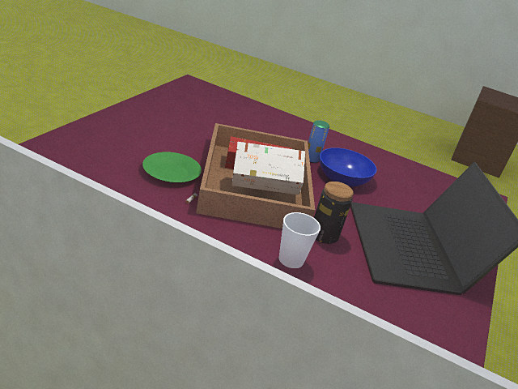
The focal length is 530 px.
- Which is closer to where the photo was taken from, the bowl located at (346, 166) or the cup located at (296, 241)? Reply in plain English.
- It looks like the cup is nearer.
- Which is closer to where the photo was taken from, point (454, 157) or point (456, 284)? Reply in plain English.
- It looks like point (456, 284) is nearer.
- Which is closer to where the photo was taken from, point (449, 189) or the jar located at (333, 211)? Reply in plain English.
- It looks like the jar located at (333, 211) is nearer.
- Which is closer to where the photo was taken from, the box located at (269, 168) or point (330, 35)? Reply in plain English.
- It looks like the box located at (269, 168) is nearer.
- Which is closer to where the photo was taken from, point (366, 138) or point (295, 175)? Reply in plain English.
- It looks like point (295, 175) is nearer.
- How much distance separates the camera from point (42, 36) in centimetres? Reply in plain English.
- Around 442 cm.
